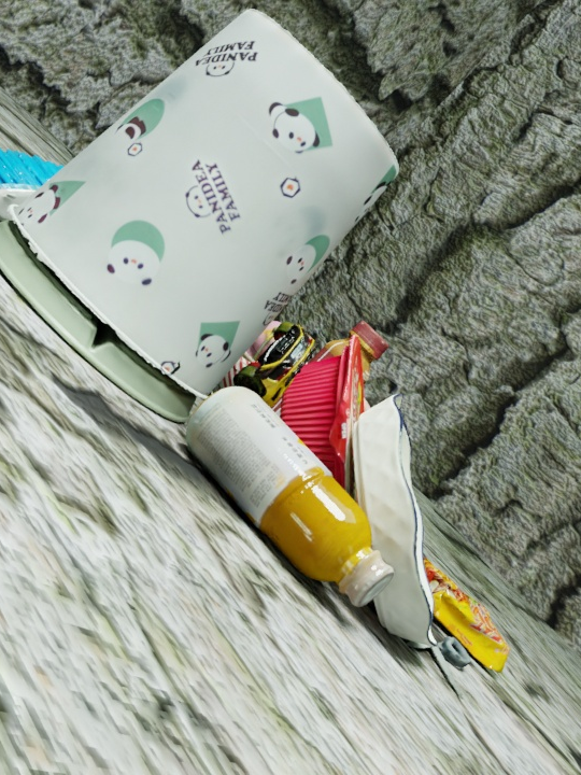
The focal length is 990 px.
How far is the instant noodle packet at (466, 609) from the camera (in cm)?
110.1
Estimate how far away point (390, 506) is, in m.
0.796
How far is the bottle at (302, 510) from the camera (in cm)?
72.9
